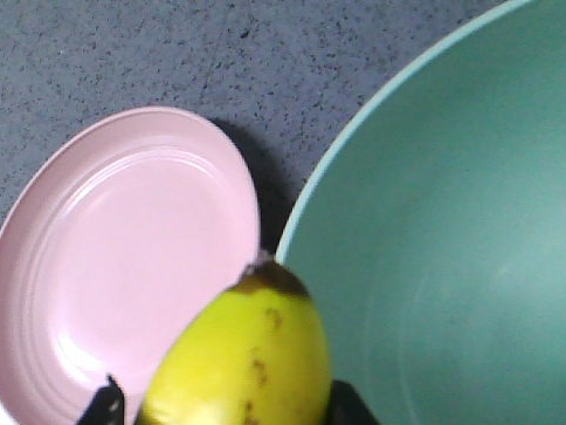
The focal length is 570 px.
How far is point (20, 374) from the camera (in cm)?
34.3
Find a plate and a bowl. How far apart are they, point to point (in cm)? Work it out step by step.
Plate: pixel (133, 227), depth: about 35.1 cm
Bowl: pixel (427, 237), depth: about 21.4 cm
Difference across the image: about 12.6 cm
Depth difference = 35.1 - 21.4 = 13.7 cm
Total distance = sqrt(difference across the image^2 + depth difference^2) = sqrt(12.6^2 + 13.7^2) = 18.6 cm
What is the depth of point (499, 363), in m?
0.213
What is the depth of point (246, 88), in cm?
34.7
